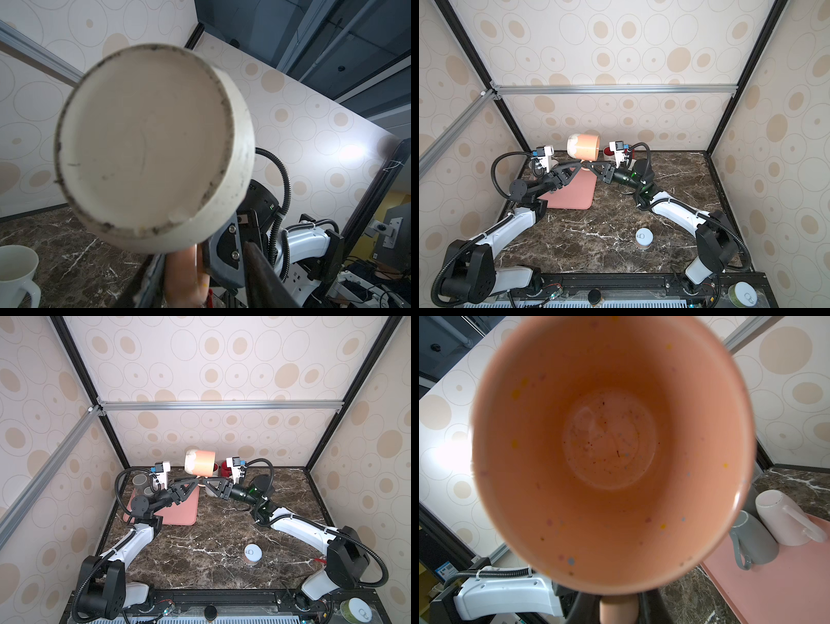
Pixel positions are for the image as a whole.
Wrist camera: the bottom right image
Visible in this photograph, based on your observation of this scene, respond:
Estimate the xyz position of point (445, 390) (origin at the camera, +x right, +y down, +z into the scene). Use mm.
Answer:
(-577, -242, 536)

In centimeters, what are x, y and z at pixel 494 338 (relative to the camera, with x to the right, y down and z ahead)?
(-41.6, -39.3, 53.5)

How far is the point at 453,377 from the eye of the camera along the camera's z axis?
53.4cm

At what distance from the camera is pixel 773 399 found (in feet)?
1.650

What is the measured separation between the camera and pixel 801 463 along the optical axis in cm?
56.3

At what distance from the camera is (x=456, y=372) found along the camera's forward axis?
53.4 cm

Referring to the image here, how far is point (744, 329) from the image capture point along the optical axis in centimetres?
40.8

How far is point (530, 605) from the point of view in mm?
271

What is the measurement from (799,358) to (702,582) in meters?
0.557

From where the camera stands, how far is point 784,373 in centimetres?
43.7

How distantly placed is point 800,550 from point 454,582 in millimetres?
690

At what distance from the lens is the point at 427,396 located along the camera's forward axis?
53.3cm

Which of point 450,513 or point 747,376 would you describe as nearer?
point 747,376

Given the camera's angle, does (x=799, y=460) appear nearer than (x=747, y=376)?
No

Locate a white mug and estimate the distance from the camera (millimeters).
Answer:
(782,521), 386 millimeters

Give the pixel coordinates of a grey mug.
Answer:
(752,543)

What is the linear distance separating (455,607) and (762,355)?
2.625ft

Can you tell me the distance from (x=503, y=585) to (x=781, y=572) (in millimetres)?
539

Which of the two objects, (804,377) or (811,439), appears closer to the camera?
(804,377)
